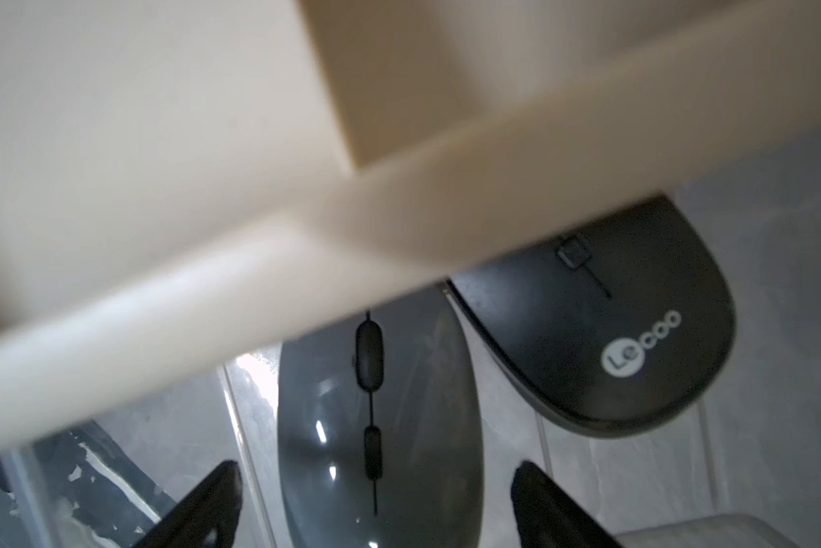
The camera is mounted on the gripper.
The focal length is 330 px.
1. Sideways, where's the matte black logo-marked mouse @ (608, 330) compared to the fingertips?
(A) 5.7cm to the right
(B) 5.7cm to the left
A
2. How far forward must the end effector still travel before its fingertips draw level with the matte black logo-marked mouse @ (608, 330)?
0.7cm.
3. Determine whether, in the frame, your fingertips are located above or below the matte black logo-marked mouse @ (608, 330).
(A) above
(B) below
B
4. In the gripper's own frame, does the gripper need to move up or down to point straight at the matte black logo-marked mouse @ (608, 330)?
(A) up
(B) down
A
